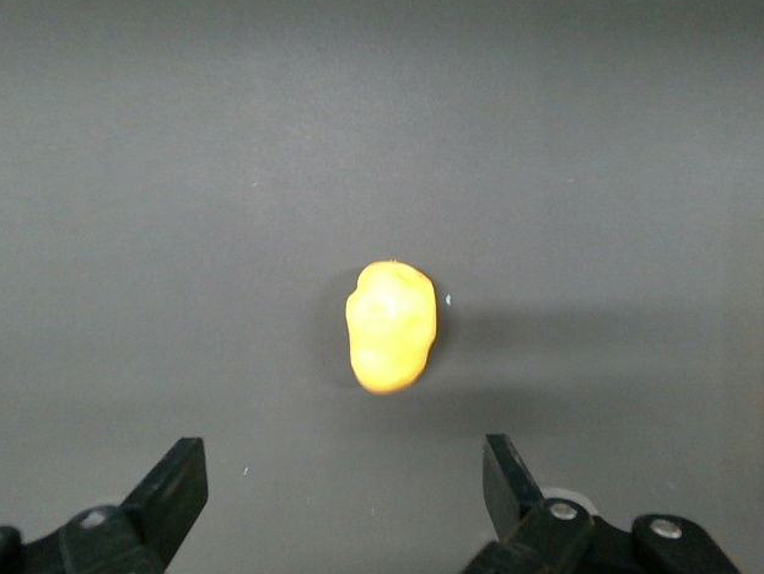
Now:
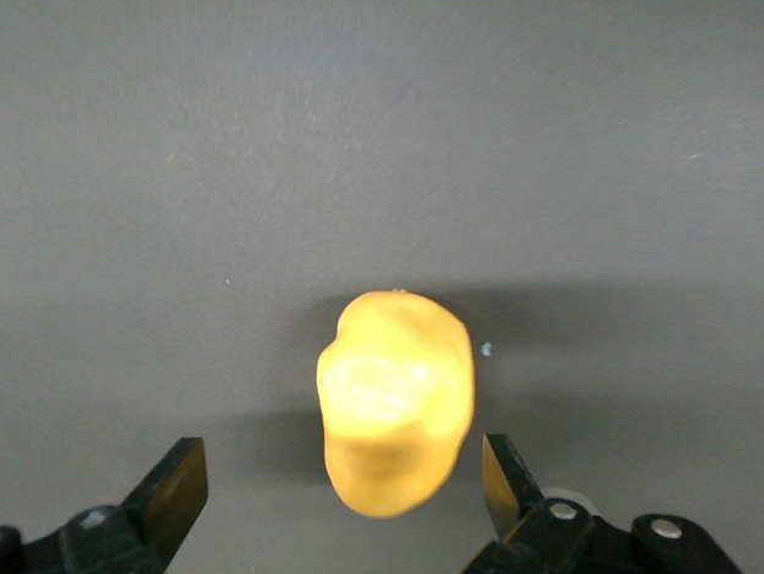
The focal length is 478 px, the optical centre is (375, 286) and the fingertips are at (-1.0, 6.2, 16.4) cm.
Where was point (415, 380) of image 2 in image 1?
[402, 309]
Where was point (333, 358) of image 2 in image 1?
[356, 298]
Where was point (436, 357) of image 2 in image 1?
[414, 297]
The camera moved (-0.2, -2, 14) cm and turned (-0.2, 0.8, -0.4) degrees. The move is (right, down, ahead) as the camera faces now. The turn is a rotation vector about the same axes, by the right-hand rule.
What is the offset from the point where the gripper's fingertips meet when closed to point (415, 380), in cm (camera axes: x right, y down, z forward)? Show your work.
Same point in image 1: (402, 309)
Lens distortion: small
Without the rotation = (402, 309) rotated by (0.2, -0.8, 0.4) degrees = (395, 307)
Shift in y = 307 - 380 = -73 px
Pixels from centre = 307 - 286 = 21 px
Depth = (focal length × move down - pixels from centre × move ahead) / shift = (478 × (-2) - 21 × 14) / (-73) = (-956 - 294) / (-73) = -1250 / (-73) = 17.1 cm
Right of the camera = (x - centre x) × depth / focal length = (415 - 375) × 17.1 / 478 = 1.4 cm
Down from the camera = (y - centre y) × depth / focal length = (380 - 286) × 17.1 / 478 = 3.4 cm
From the fingertips = (right, down, depth) - fingertips = (1.4, 3.4, 17.1) - (-1.0, 6.2, 16.4) = (2.4, -2.8, 0.7) cm
Would the fingertips close on that exact spot? no
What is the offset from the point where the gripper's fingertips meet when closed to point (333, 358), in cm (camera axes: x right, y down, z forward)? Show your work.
Same point in image 1: (356, 298)
Lens distortion: small
Without the rotation = (356, 298) rotated by (0.2, -0.8, 0.4) degrees = (349, 296)
Shift in y = 296 - 358 = -62 px
Pixels from centre = 296 - 286 = 10 px
Depth = (focal length × move down - pixels from centre × move ahead) / shift = (478 × (-2) - 10 × 14) / (-62) = (-956 - 140) / (-62) = -1096 / (-62) = 17.7 cm
Right of the camera = (x - centre x) × depth / focal length = (333 - 375) × 17.7 / 478 = -1.6 cm
Down from the camera = (y - centre y) × depth / focal length = (358 - 286) × 17.7 / 478 = 2.7 cm
From the fingertips = (right, down, depth) - fingertips = (-1.6, 2.7, 17.7) - (-1.0, 6.2, 16.4) = (-0.6, -3.5, 1.3) cm
Would the fingertips close on that exact spot? no
